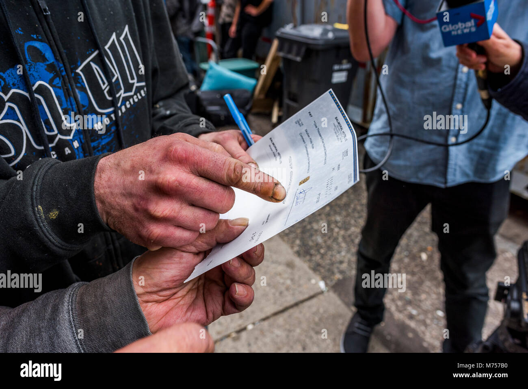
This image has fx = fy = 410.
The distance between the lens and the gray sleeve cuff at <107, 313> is 43.0 cm.
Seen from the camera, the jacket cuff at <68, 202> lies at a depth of 41.6 cm.
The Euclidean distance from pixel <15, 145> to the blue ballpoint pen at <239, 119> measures 27.5 cm.
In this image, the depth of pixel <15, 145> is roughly 48.8 cm.
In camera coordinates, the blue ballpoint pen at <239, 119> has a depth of 56.0 cm.
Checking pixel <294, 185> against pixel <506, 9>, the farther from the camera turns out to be pixel <506, 9>.
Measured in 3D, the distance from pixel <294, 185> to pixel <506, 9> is 57.6 cm.
